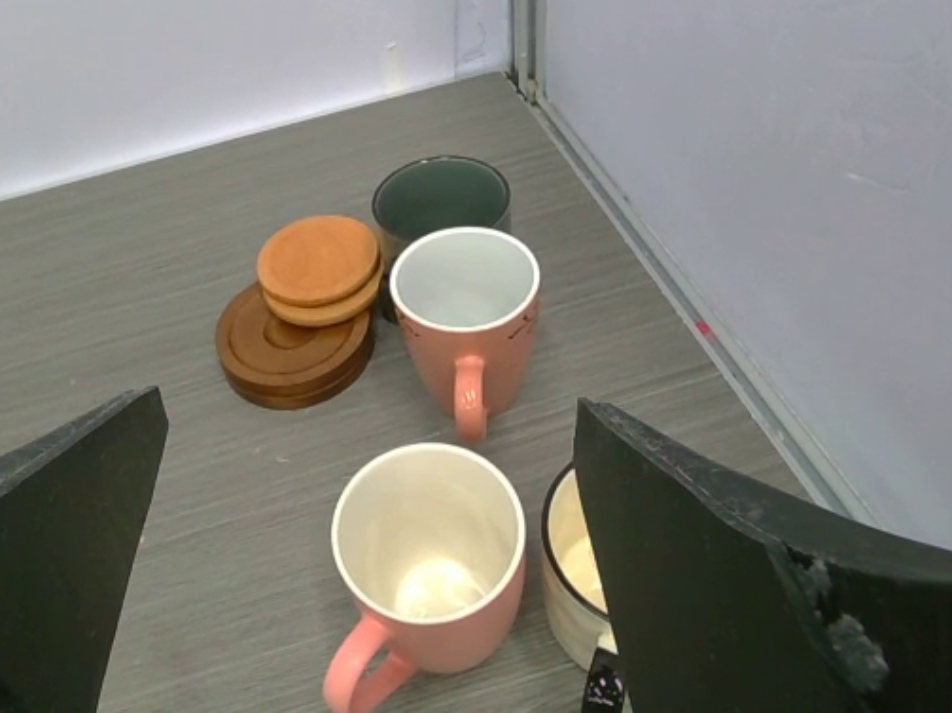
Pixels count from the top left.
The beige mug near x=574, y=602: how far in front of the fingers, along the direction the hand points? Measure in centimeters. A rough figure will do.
3
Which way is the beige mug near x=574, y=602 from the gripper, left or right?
right
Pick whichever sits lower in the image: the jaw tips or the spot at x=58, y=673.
the spot at x=58, y=673
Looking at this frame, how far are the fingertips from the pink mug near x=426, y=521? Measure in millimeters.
229
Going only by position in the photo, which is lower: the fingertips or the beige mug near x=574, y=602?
the beige mug near x=574, y=602
